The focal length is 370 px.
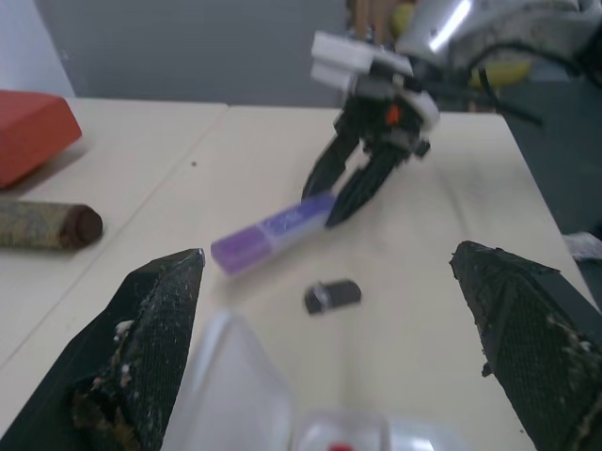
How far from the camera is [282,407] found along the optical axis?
0.702 ft

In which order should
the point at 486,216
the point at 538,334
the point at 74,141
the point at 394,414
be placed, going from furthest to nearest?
1. the point at 74,141
2. the point at 486,216
3. the point at 394,414
4. the point at 538,334

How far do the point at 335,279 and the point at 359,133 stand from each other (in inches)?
4.58

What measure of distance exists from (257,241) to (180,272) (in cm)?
19.8

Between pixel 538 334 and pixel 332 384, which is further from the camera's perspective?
pixel 332 384

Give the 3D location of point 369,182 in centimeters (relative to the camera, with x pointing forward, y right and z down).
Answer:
(29.8, 5.4, -3.5)

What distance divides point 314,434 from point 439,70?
255mm

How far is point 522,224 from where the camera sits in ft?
1.077

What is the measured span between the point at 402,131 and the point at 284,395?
0.654ft

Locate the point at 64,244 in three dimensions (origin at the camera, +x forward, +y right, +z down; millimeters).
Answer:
(325, -208, 16)

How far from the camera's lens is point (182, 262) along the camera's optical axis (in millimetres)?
89

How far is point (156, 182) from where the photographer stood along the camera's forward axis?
427 mm

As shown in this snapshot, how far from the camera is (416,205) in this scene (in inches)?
13.80

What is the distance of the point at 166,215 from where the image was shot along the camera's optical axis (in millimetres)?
375

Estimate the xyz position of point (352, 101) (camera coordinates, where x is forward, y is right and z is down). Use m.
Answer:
(0.281, 0.038, -0.095)

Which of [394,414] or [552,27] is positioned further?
[552,27]

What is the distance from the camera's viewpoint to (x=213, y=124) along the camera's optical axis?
53.8cm

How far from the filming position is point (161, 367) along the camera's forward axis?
70mm

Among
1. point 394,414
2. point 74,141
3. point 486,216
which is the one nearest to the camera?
point 394,414

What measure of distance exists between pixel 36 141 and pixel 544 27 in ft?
1.669

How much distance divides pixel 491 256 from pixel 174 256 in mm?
77

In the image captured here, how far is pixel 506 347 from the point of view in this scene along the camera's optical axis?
0.255 ft
